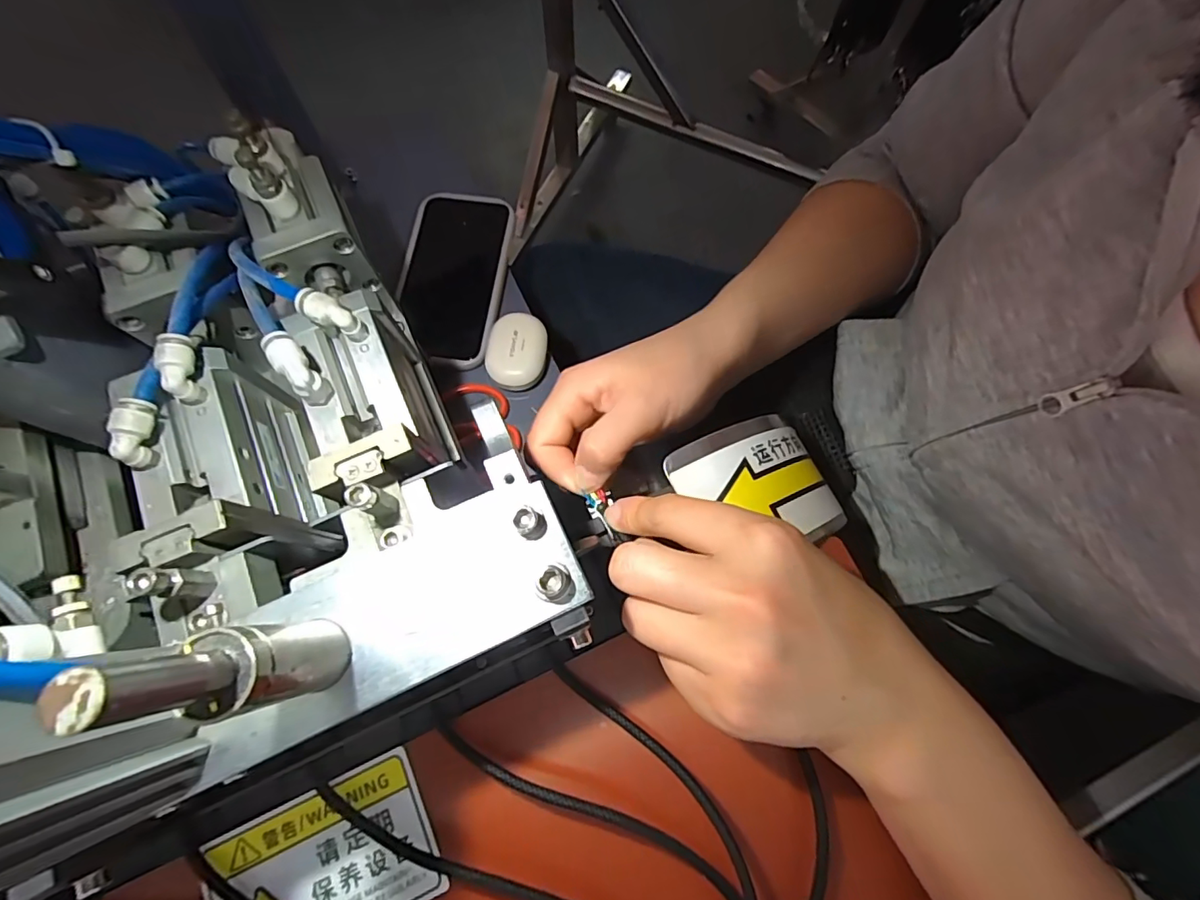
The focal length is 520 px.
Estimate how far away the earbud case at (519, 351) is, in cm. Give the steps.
Opposite edges: (515, 312), (515, 391)
True size ≈ 6.0 cm
Size in pixels = 391 − 312 = 79 px
Depth = focal length × true size ÷ size in pixels = 520 × 6.0 ÷ 79 = 39.5 cm
